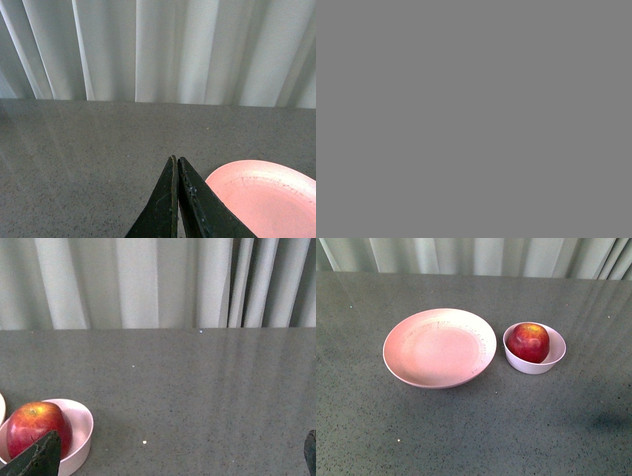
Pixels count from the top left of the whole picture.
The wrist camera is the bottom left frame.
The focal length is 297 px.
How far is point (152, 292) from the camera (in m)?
0.667
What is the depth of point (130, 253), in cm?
62.8
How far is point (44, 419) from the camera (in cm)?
35.0
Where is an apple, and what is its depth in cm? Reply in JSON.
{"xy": [35, 425], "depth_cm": 34.2}
